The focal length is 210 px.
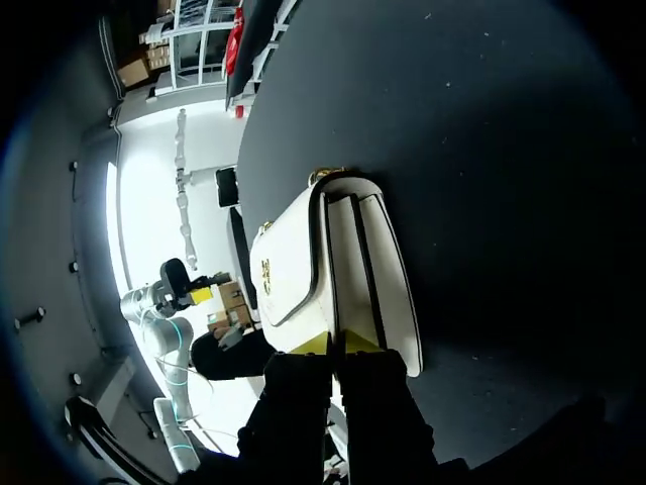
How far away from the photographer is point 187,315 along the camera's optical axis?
2.134m

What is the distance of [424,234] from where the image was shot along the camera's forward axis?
4.02 inches

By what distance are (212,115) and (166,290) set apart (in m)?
3.430

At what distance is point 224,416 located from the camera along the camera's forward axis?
6.587 ft

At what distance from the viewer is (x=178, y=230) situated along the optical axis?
2236 mm

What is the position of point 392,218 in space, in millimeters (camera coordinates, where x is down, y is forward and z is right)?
(-18, 119, 33)

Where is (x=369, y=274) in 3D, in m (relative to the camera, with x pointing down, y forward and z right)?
(0.013, 0.114, 0.019)

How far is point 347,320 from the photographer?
0.111 metres

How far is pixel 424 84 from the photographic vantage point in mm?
74

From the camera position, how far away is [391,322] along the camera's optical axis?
11.9 centimetres

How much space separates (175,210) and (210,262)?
0.864m

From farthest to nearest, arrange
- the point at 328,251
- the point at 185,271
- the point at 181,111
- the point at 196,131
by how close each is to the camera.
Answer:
the point at 196,131, the point at 181,111, the point at 185,271, the point at 328,251

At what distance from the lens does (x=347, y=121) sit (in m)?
0.131

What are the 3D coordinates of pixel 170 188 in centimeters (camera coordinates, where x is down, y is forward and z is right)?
(-83.6, 214.8, -220.3)

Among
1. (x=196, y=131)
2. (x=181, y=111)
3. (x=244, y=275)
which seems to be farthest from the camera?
(x=196, y=131)

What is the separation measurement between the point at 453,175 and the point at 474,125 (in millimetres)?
25

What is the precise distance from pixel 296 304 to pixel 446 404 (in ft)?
0.408

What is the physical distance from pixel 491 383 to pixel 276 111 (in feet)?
1.163

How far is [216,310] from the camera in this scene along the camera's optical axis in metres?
2.351

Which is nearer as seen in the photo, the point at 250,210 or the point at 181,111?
the point at 250,210

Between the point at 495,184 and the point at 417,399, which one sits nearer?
the point at 495,184

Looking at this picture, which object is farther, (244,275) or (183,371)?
(244,275)

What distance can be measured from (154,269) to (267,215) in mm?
2818
